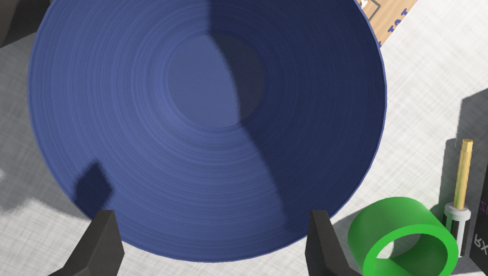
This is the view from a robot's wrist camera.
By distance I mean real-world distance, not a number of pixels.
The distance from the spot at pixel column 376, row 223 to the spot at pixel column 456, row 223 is 4 inches.
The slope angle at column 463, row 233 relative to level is 7°.
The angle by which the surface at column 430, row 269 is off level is 90°.
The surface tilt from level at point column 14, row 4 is 85°.
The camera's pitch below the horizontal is 66°.
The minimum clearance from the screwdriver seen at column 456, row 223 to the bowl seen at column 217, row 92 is 6 inches.
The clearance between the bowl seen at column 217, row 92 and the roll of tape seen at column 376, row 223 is 5 inches.
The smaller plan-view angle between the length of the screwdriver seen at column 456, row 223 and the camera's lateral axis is 82°.
